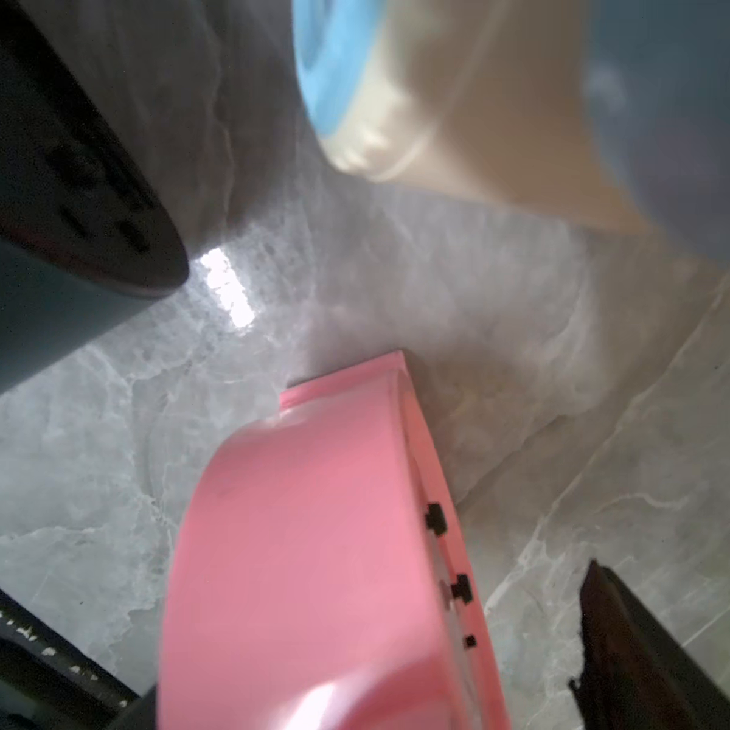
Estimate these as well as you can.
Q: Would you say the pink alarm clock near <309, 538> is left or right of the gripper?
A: left
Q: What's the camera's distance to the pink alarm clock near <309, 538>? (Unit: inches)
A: ~2.8 inches
